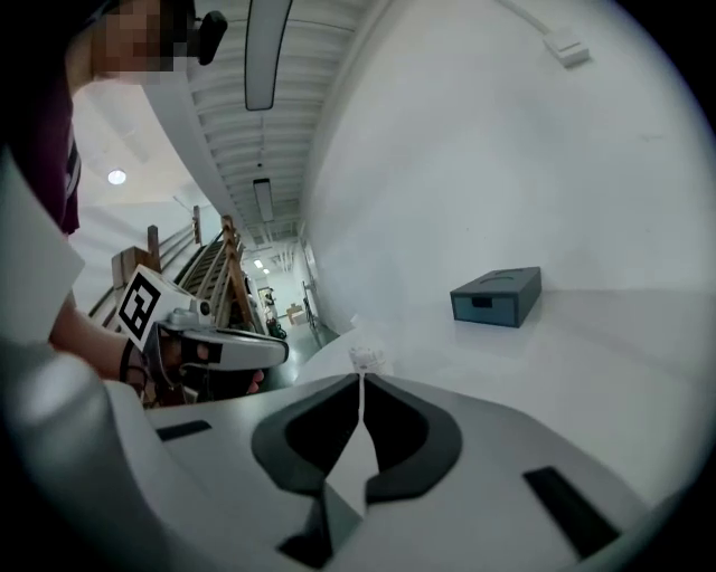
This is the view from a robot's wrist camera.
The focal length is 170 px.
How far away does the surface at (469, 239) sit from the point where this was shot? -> Around 20.0 in
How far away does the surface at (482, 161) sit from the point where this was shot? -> Around 14.7 in
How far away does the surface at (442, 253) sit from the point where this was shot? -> Around 24.6 in
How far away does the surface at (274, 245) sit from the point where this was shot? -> Around 144.0 in
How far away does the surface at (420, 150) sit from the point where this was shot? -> Around 21.6 in
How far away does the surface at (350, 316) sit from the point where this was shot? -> Around 74.8 in
